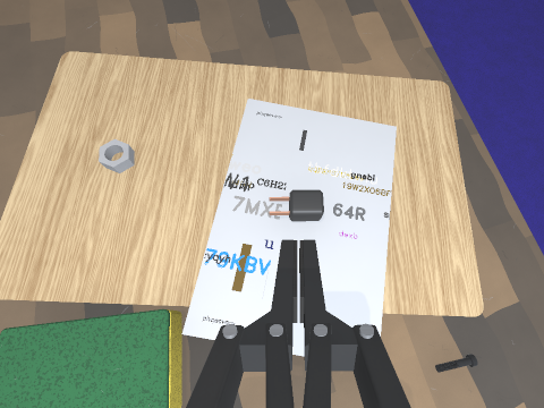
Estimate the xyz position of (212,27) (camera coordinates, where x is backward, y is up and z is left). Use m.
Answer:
(-0.385, 0.205, 0.067)

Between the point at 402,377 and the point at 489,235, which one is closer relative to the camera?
the point at 402,377

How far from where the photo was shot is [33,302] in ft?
0.924

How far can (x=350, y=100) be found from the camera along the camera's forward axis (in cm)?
34.8

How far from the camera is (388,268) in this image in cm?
28.5

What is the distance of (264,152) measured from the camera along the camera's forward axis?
0.307 meters

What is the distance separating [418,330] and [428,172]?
15.3 centimetres

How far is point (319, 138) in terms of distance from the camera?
0.311 metres

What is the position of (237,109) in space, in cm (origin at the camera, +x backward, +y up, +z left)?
(-34.4, 9.9, 3.5)

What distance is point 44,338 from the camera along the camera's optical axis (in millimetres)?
235

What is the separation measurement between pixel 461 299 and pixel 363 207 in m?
0.119

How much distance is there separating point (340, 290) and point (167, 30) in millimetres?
344

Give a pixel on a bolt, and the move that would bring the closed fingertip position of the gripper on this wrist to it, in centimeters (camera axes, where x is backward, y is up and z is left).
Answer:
(457,363), offset (-9.8, -10.7, -13.9)

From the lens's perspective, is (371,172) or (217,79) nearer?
(371,172)

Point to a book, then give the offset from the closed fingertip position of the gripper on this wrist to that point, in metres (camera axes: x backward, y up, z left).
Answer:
(341, 235), offset (-0.124, -0.004, -0.049)

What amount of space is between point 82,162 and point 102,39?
154mm

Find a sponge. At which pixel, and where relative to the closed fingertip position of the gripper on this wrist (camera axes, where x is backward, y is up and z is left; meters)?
(91, 363), offset (-0.075, -0.084, 0.133)

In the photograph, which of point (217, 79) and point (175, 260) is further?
point (217, 79)

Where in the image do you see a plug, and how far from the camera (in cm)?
(302, 205), 26.1 cm

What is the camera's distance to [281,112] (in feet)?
1.056

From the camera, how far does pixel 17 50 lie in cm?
37.2

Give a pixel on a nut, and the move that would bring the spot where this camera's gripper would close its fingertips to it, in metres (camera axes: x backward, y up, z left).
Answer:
(115, 150), offset (-0.168, 0.074, 0.160)
